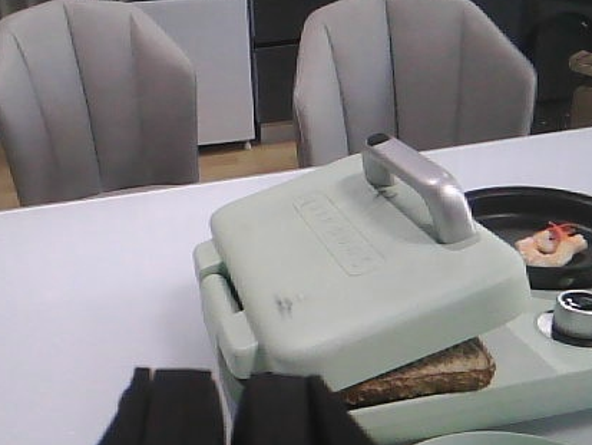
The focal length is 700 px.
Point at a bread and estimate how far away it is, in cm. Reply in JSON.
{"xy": [459, 368], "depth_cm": 42.0}
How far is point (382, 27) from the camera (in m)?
1.446
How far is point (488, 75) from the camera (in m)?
1.395
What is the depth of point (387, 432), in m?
0.430
